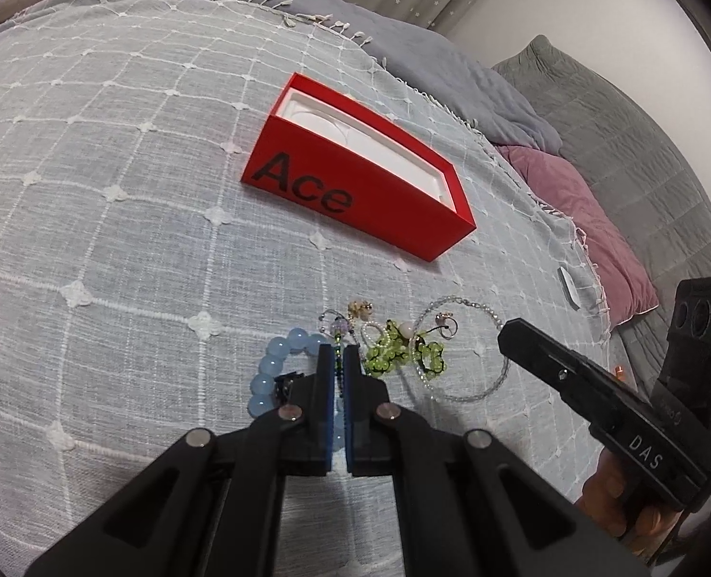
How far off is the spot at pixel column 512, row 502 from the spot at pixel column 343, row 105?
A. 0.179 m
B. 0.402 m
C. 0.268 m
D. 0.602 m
C
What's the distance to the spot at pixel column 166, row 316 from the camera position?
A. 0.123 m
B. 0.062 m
A
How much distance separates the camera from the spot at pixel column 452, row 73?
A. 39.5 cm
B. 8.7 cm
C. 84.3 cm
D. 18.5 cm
C
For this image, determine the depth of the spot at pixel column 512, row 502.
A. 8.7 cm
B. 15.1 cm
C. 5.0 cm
C
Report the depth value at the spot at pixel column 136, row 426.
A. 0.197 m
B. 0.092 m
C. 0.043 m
B
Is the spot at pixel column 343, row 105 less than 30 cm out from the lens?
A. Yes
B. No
A
